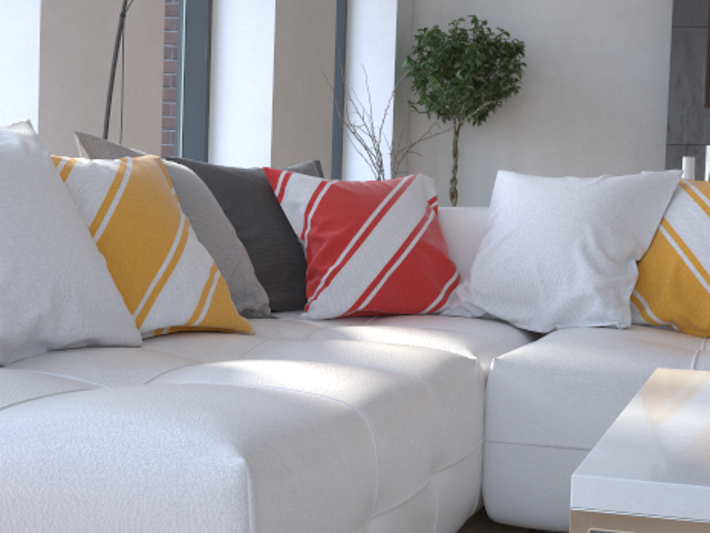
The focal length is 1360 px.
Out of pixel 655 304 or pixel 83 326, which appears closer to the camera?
pixel 83 326

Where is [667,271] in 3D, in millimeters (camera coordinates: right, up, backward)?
(767, -14, -3361)

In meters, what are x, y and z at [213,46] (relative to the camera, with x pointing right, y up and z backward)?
(-0.72, 1.11, -6.90)

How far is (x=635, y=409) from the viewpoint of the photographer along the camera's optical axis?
6.00 ft

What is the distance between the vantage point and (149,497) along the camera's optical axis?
1.60m

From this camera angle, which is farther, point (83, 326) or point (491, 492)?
point (491, 492)

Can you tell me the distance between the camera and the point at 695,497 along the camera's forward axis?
131cm

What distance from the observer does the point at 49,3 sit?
4.67m

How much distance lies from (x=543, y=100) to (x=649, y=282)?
5.92 meters

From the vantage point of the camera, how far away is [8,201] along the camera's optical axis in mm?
2329

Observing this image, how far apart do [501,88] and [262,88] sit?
8.82 feet

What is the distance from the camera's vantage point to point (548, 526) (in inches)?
112

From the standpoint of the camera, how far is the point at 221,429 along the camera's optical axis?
5.45 feet

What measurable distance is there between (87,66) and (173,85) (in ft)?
6.04

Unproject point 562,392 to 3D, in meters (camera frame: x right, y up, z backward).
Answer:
(0.43, -0.26, -2.80)

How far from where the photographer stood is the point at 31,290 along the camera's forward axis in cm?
229

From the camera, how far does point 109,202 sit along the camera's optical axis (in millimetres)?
2711

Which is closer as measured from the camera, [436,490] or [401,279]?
[436,490]

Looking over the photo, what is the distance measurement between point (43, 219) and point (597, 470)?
4.31 feet

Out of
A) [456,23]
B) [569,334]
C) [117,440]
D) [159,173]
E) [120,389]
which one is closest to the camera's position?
[117,440]

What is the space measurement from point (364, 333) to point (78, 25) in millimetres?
2338

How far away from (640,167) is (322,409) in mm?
7356

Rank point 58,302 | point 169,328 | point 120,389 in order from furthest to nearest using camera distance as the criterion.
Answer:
point 169,328, point 58,302, point 120,389
